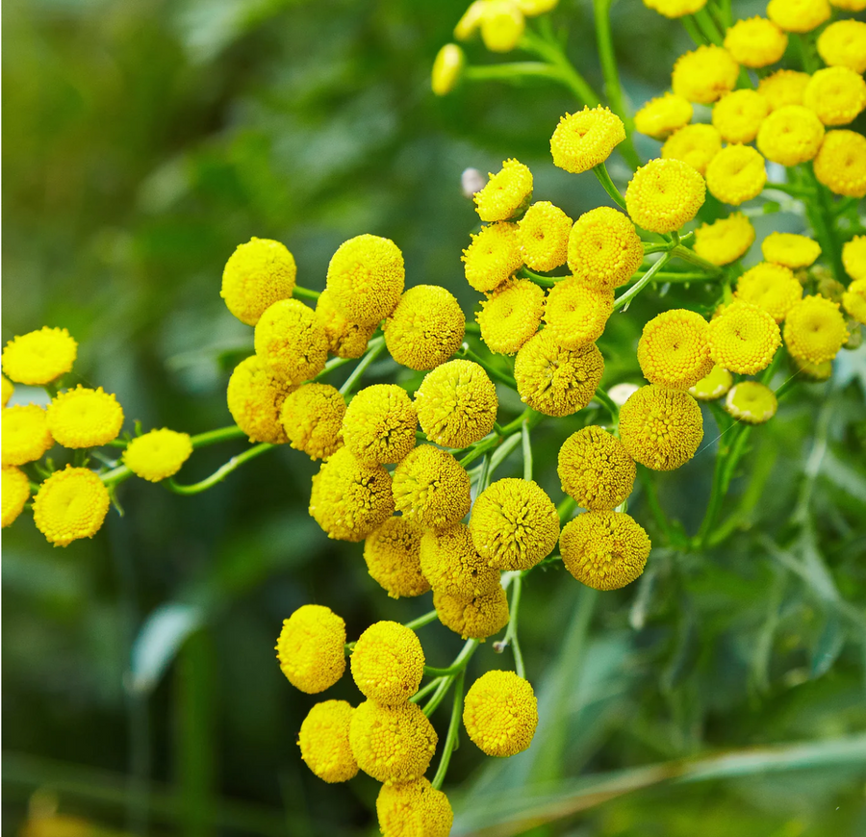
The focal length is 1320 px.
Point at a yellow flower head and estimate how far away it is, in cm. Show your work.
Location: (350, 497)
Endpoints: (347, 448), (349, 540)
Span in the image = sqrt((349 - 347)**2 + (540 - 448)**2) = 92 px
Real span ~ 1.0 cm
Depth = focal length * real span / span in the image = 1320 * 1.0 / 92 = 14.3 cm
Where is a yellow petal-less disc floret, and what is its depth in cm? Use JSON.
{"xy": [514, 524], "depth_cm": 13.9}
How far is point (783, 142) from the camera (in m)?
0.156
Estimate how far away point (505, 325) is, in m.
0.144
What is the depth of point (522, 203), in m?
0.146
